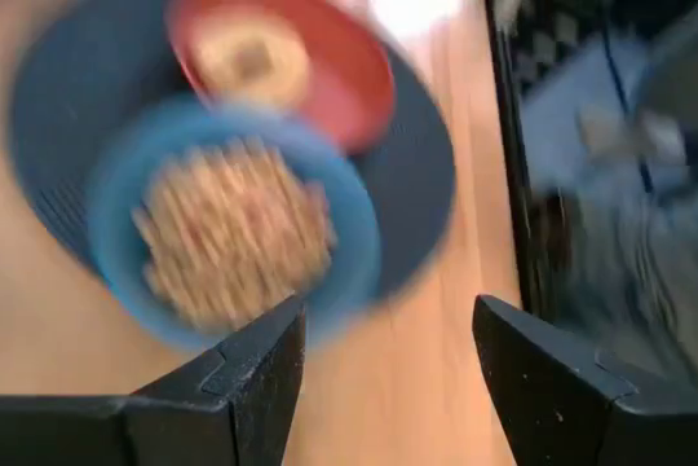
Tell me whether the bowl at <237, 233> is left or right of the end effector.
=> left
Still short of the bowl at <237, 233> after the jaws advance 4 inches straight ahead?
=> Yes
